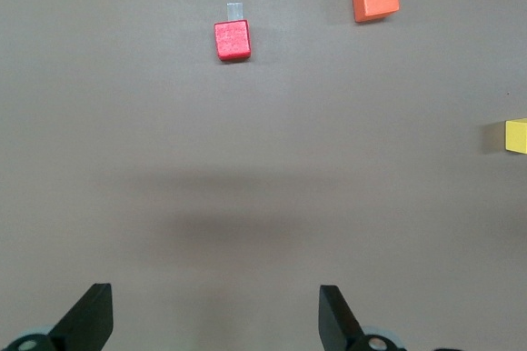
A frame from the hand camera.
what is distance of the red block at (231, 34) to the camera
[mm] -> 525 millimetres
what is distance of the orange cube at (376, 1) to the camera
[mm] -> 507 millimetres
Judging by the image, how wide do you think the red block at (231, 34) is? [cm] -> 4.9 centimetres
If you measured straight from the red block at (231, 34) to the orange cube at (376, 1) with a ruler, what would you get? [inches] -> 8.5 inches
